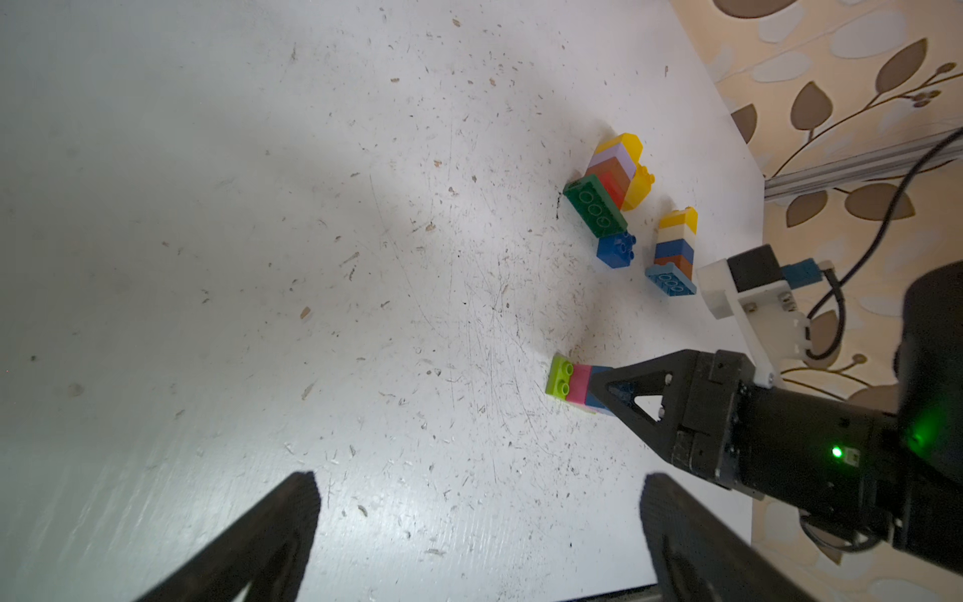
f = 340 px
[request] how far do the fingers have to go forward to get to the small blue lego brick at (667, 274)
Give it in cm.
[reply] 29.9 centimetres.
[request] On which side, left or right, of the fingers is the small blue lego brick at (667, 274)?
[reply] Right.
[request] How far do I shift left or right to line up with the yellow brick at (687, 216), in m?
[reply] 0.252 metres right.
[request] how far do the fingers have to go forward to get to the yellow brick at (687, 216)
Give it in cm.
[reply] 34.4 centimetres.
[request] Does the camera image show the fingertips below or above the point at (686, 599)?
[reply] Above.
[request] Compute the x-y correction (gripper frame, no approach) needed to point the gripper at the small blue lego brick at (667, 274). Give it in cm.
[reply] 21.8 centimetres right / 6.1 centimetres down.
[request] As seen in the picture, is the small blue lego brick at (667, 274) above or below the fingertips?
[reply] Above.
